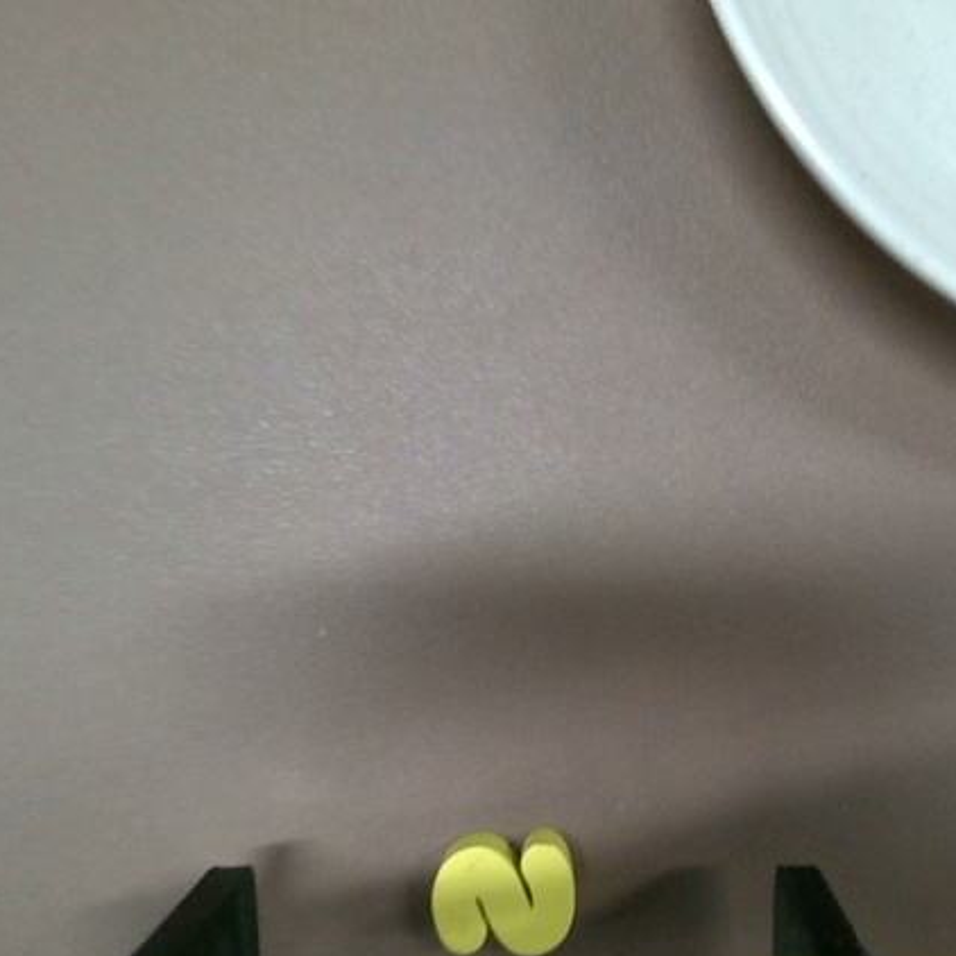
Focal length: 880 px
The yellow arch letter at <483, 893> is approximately 1.0 inches in width.
